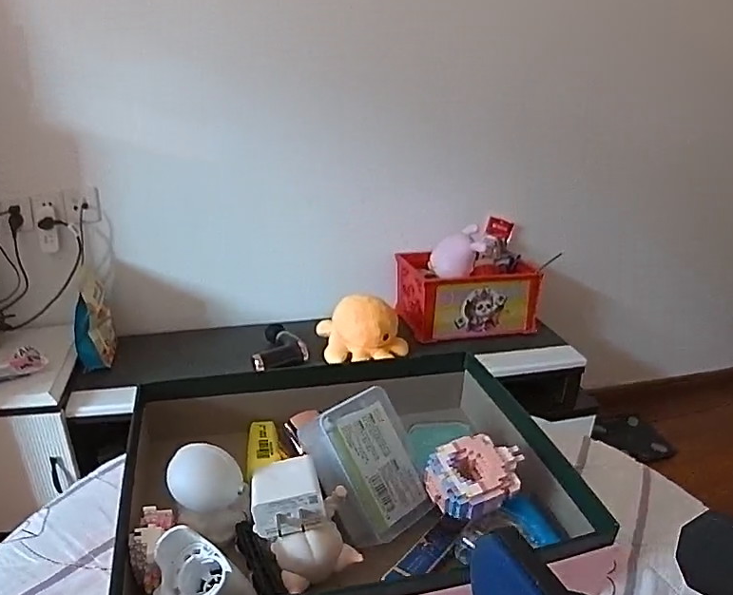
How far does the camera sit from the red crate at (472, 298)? 54.9 inches.
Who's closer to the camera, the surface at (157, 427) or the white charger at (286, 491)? The white charger at (286, 491).
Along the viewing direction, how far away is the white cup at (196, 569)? 10.6 inches.
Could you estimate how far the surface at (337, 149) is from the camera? 55.7 inches.
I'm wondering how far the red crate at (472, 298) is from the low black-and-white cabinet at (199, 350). 26.0 inches.
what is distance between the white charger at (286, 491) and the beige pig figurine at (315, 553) 1.5 inches.
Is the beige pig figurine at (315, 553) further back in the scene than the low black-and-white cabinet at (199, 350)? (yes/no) No.
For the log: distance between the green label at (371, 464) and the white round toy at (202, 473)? 4.0 inches.
